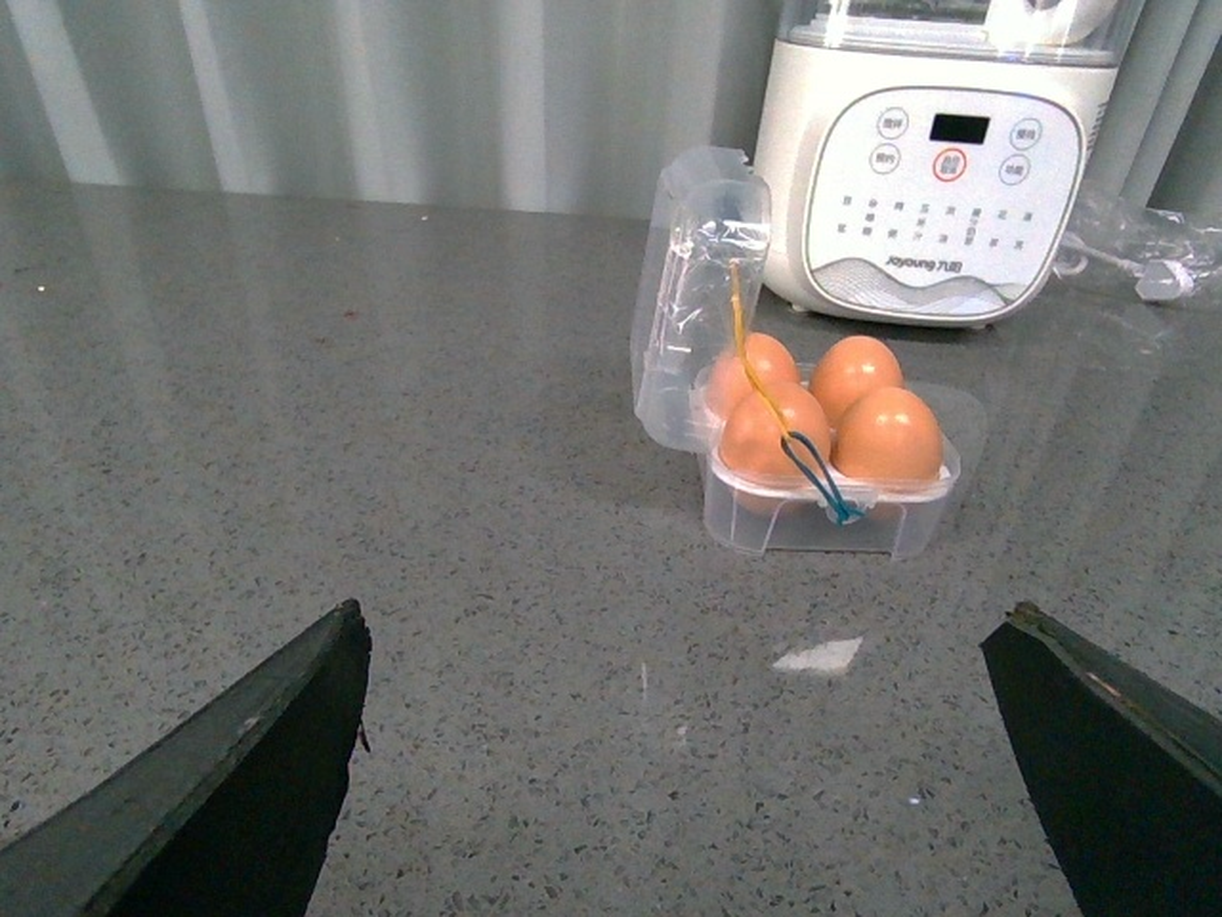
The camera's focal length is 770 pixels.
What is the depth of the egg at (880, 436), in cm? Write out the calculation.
True size ≈ 3.8 cm
Endpoints: (837, 436), (940, 436)
Apparent size = 940 - 837 = 103 px
Distance = focal length * true size / apparent size = 770 * 3.8 / 103 = 28.4 cm
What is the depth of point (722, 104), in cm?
69.1
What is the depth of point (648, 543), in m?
0.308
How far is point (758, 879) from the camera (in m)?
0.194
